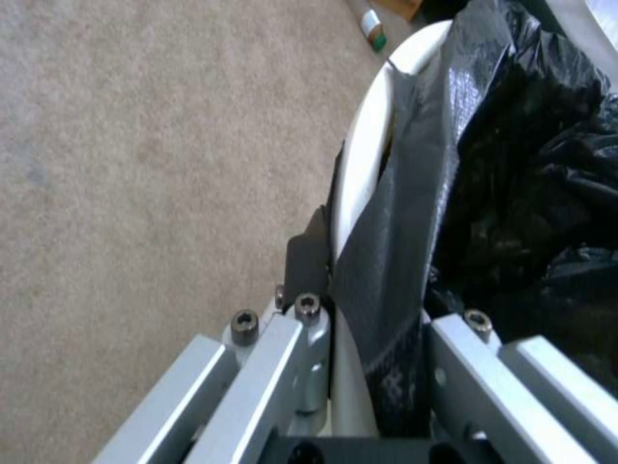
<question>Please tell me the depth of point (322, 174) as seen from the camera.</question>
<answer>In camera coordinates, point (322, 174) has a depth of 0.675 meters.</answer>
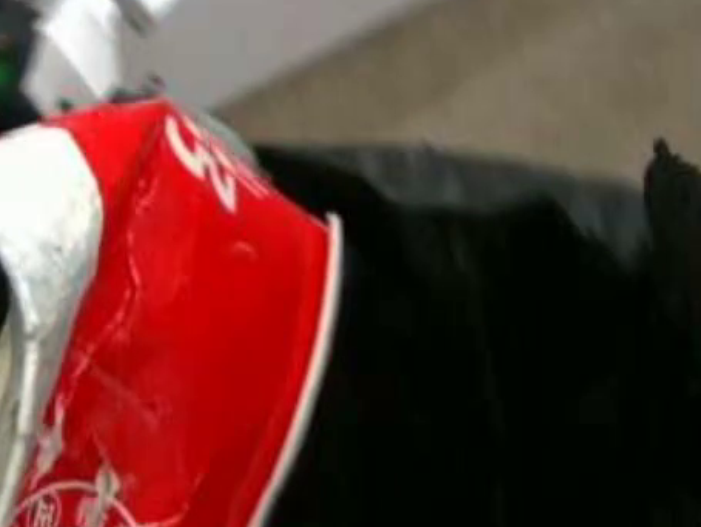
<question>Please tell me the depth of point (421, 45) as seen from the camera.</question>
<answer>In camera coordinates, point (421, 45) has a depth of 1.025 meters.</answer>
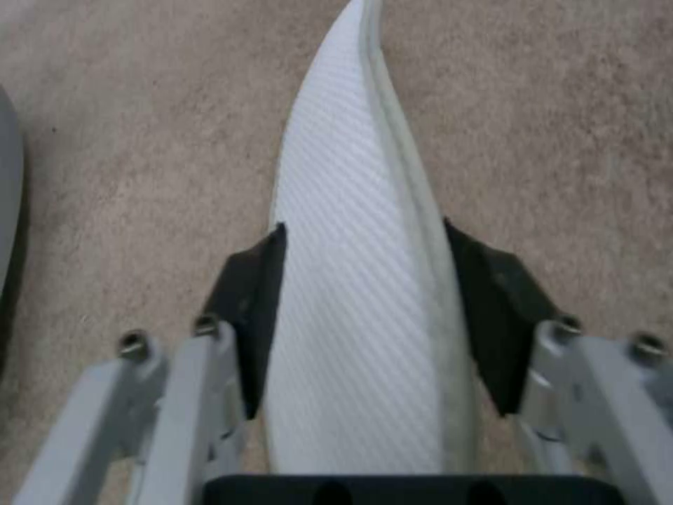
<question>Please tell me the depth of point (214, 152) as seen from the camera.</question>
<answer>In camera coordinates, point (214, 152) has a depth of 0.268 meters.</answer>
